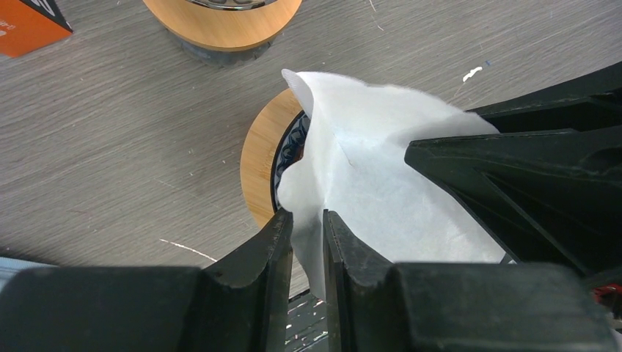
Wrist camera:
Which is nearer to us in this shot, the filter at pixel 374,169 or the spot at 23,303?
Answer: the spot at 23,303
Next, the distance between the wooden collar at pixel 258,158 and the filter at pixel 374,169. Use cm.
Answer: about 7.5 centimeters
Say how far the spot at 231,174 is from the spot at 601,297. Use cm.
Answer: about 29.2 centimeters
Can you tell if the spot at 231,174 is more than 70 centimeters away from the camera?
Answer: no
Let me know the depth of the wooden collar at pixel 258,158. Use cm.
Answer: about 19.5 centimeters
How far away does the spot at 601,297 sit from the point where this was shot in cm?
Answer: about 10.8 centimeters
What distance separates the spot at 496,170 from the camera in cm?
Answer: about 11.5 centimeters
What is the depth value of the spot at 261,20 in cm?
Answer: about 21.8 centimeters
